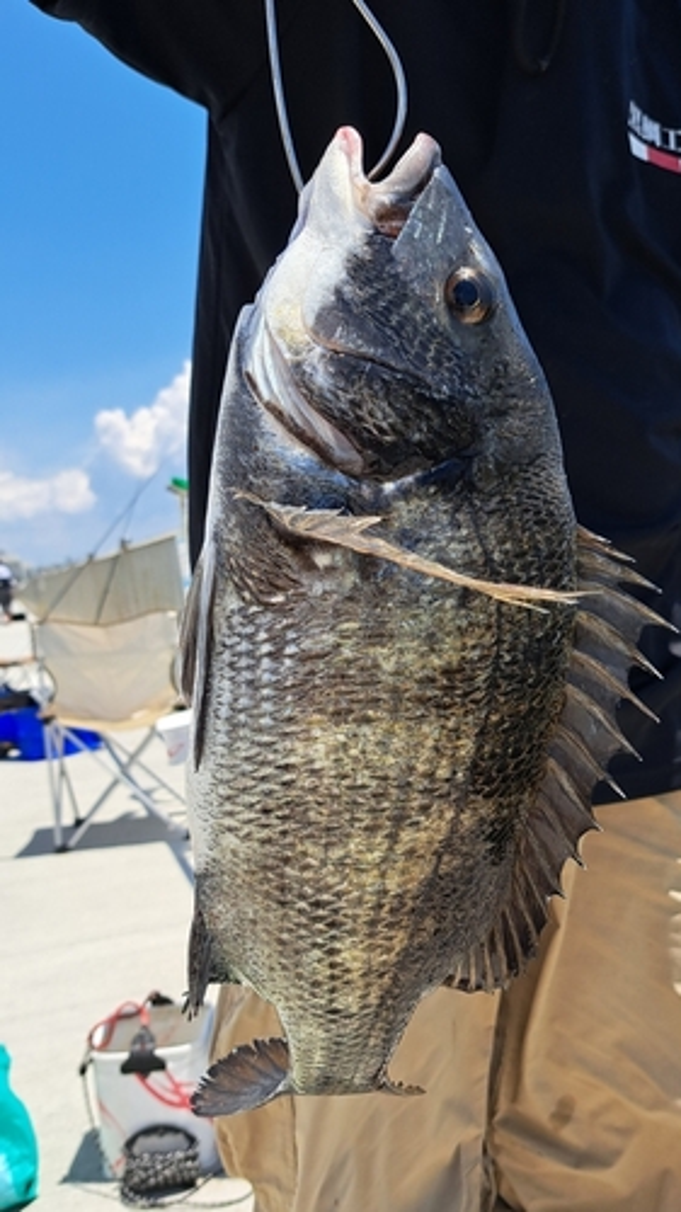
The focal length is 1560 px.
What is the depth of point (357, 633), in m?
1.223
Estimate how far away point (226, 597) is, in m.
1.261
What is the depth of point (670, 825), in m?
1.605
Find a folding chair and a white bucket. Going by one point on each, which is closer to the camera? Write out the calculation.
Folding chair: pixel (110, 675), depth ≈ 409.4 cm
White bucket: pixel (153, 1087), depth ≈ 220.5 cm
Compare the depths: 220.5 < 409.4
Answer: white bucket
